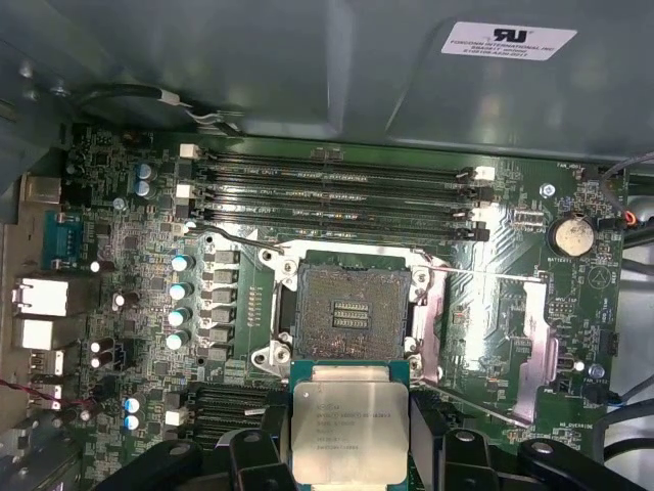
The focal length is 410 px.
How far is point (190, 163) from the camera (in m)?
0.204
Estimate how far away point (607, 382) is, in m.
0.218
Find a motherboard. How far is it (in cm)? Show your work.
Pixel: (243, 258)
Endpoints: (91, 307), (614, 330)
Size in pixels = sqrt((614 - 91)^2 + (330 - 307)^2) = 524 px
True size: about 28.3 cm
Depth = focal length * true size / size in pixels = 410 * 28.3 / 524 = 22.1 cm
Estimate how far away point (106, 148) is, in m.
0.220
